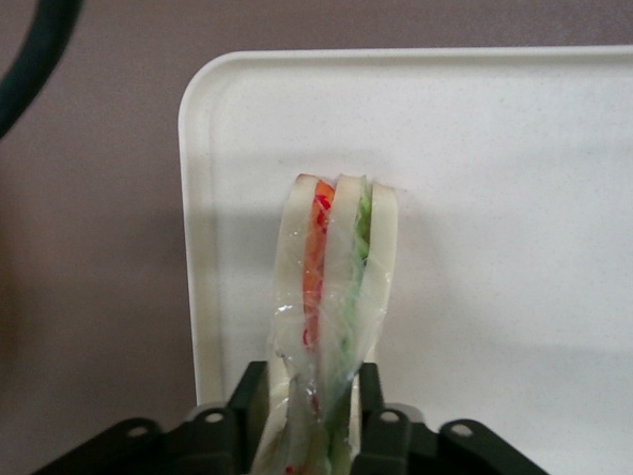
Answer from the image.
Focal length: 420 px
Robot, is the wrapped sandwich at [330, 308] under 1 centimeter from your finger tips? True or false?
False.
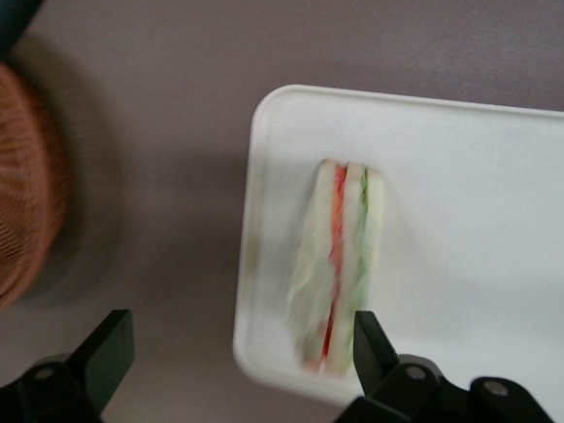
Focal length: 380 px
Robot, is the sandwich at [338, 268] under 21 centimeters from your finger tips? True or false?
True.
